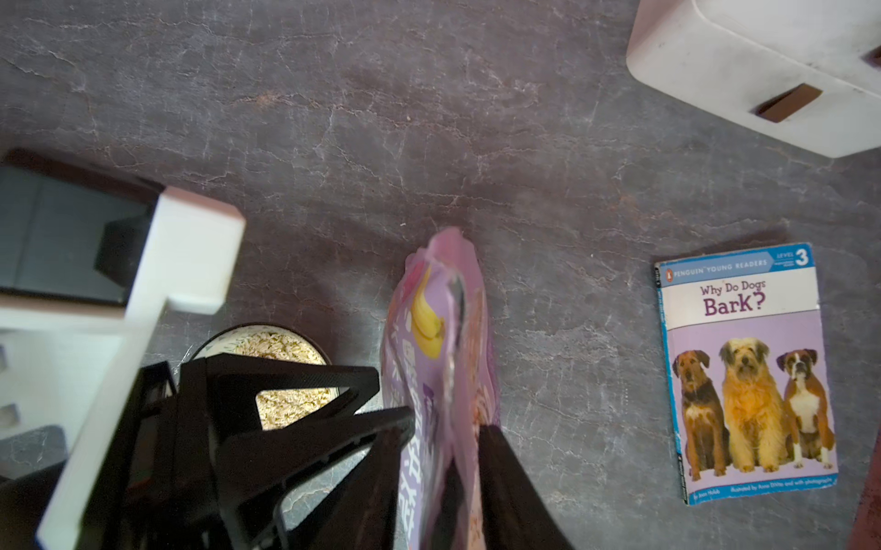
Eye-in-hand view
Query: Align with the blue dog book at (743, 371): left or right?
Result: right
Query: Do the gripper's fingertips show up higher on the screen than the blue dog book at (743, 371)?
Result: no
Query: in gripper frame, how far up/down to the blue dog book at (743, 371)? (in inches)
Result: 5.4 in down
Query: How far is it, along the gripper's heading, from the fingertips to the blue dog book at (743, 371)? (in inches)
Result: 6.9 in
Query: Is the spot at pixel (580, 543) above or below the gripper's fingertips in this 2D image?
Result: below
